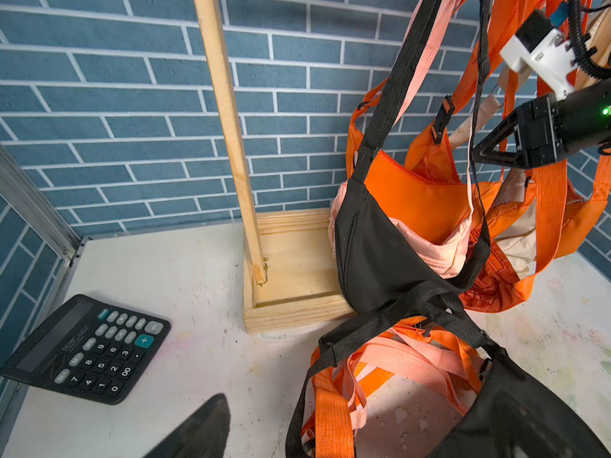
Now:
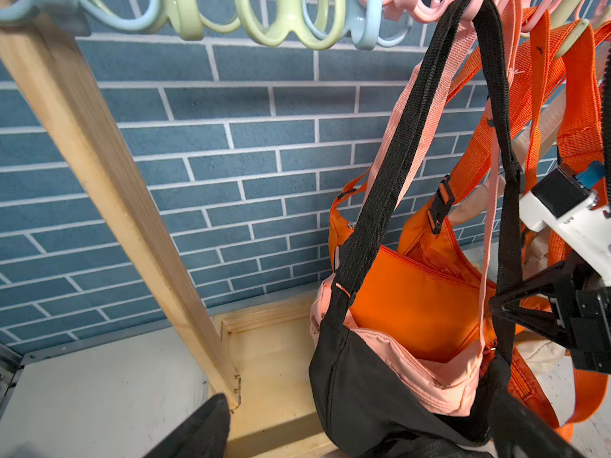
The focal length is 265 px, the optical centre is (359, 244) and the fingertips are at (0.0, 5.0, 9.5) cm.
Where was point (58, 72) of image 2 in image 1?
out of view
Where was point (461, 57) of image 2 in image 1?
out of view
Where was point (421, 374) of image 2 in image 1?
[423, 239]
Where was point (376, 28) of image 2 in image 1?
out of view
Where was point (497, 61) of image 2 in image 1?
out of view
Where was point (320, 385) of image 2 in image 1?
[343, 234]
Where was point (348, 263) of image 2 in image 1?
[371, 129]
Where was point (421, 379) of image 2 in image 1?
[423, 242]
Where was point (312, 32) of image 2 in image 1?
out of view
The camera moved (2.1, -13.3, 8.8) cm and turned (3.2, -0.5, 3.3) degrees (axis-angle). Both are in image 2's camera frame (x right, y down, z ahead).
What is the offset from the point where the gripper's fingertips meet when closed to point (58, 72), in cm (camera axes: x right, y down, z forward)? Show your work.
Match in image 1: out of view, so can't triangulate
Estimated depth ≈ 14.2 cm
Right of the camera ≈ -16.1 cm
Down from the camera ≈ -8.7 cm
From the fingertips = (right, down, depth) − fingertips = (-16.1, -8.7, 14.2) − (0.0, 5.0, 9.5) = (-16.1, -13.7, 4.7) cm
Between the fingers? no
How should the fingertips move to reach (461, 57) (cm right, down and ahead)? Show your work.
Match in image 1: out of view, so can't triangulate
Estimated depth ≈ 21.2 cm
Right of the camera ≈ 8.2 cm
Down from the camera ≈ -14.1 cm
From the fingertips = (right, down, depth) − fingertips = (8.2, -14.1, 21.2) − (0.0, 5.0, 9.5) = (8.2, -19.1, 11.7) cm
Between the fingers? no
